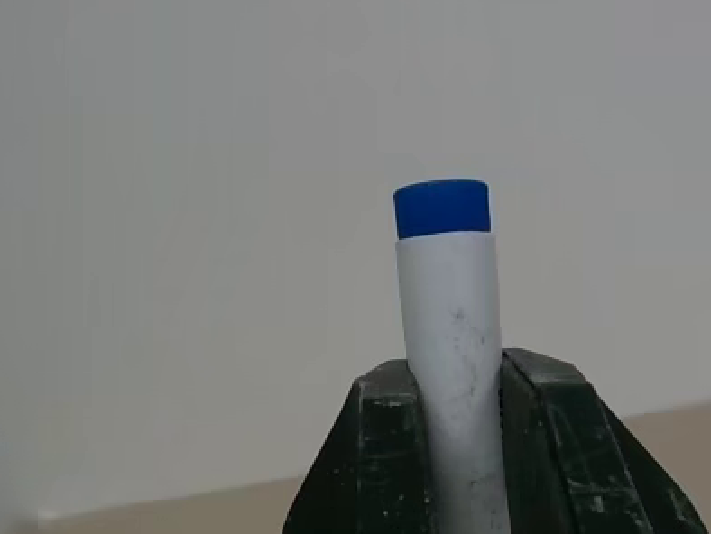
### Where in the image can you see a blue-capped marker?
(450,318)

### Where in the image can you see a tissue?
I can't spot any tissue.

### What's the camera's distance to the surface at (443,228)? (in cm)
Somewhere near 8.9 centimeters.

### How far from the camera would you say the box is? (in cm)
I'd need a view that shows the box, and this one doesn't.

